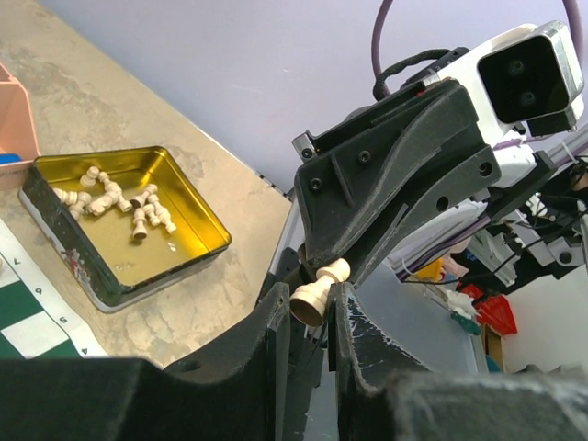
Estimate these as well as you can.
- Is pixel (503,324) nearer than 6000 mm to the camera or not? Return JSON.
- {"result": true}
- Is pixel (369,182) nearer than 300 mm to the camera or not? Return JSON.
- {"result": true}
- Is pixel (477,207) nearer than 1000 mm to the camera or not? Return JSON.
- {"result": true}
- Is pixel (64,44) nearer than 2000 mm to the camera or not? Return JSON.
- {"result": true}
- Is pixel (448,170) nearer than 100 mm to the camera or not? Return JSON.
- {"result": false}
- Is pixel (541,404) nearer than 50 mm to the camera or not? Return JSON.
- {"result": true}
